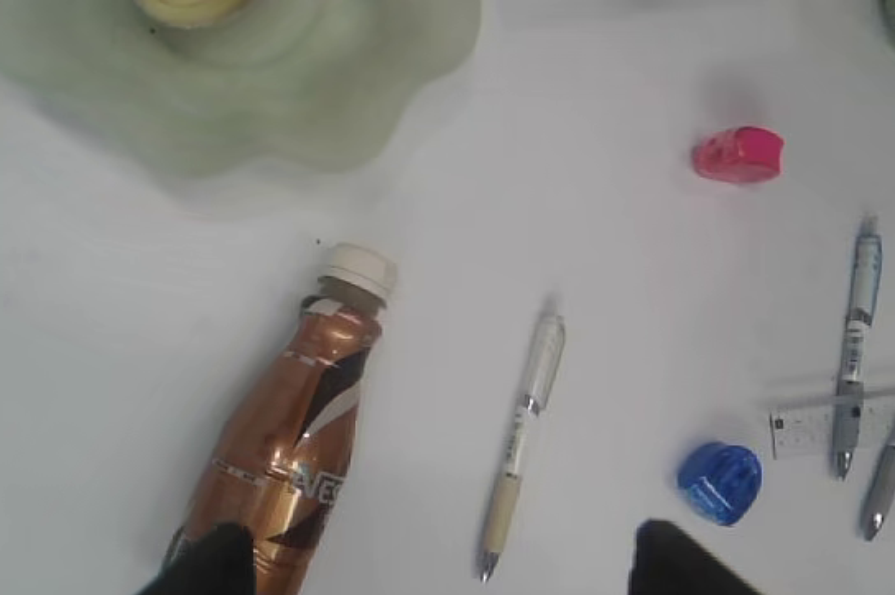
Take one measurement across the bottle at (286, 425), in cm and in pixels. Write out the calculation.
True size ≈ 5.2 cm
Edge pixels: (239, 404), (351, 455)
Apparent size = √((351 - 239)² + (455 - 404)²) = 123 px
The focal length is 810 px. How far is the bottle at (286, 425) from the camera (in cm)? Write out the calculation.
Distance from the camera = focal length · true size / apparent size = 810 · 5.2 / 123 = 34.2 cm
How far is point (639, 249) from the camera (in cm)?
42.8
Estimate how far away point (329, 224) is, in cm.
38.7
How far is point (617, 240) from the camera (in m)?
0.425
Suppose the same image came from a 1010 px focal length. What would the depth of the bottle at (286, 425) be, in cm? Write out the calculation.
Distance from the camera = focal length · true size / apparent size = 1010 · 5.2 / 123 = 42.7 cm
